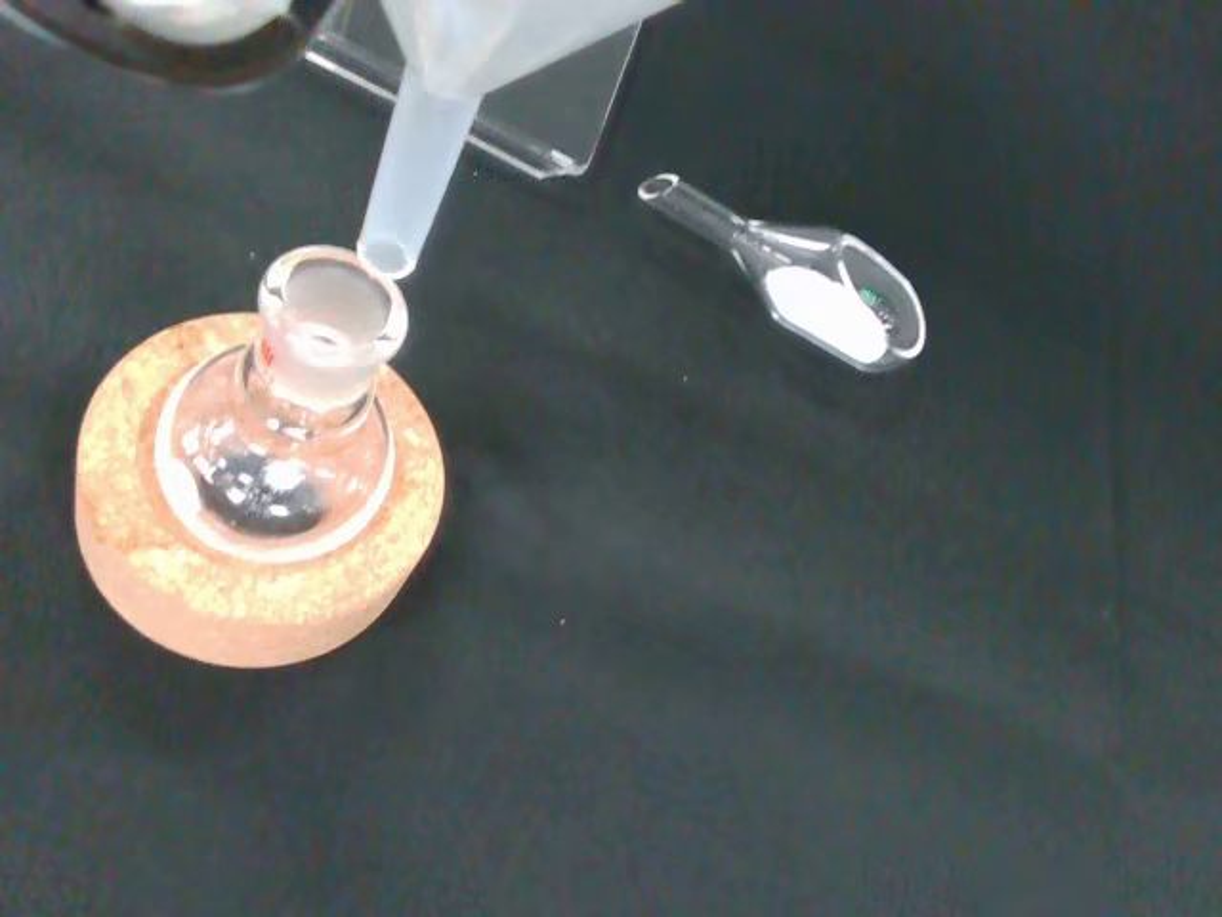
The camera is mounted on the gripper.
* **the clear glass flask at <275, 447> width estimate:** 4 cm.
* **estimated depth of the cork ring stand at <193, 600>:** 24 cm.
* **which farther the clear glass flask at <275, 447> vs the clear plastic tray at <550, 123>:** The clear plastic tray.
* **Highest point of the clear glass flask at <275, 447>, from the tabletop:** 9 cm.
